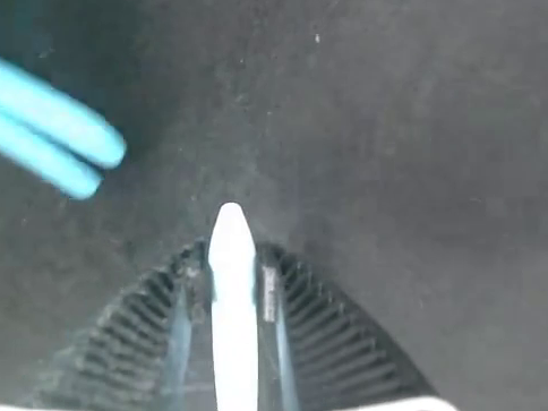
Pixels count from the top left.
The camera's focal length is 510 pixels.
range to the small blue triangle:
Not in frame.
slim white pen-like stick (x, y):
(x=230, y=229)
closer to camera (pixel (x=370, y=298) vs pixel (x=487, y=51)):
Pixel (x=487, y=51).
